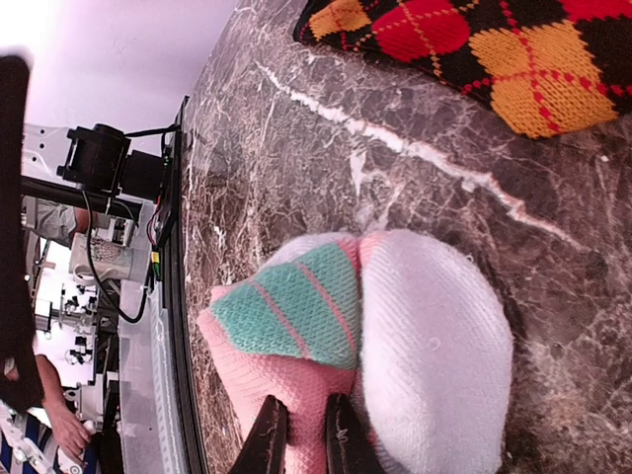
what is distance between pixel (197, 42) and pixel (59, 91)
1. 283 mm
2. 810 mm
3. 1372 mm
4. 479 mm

1

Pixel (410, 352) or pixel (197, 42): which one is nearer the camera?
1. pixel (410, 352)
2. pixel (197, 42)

1

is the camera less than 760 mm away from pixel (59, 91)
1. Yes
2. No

1

